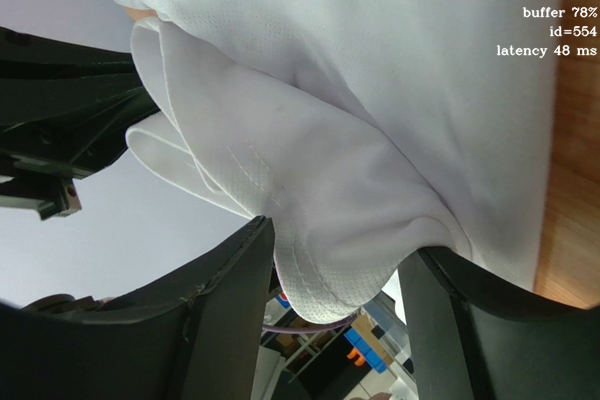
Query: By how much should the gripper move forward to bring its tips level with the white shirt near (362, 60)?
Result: The white shirt near (362, 60) is 0.010 m ahead.
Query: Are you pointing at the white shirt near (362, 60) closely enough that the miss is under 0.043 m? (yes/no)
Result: No.
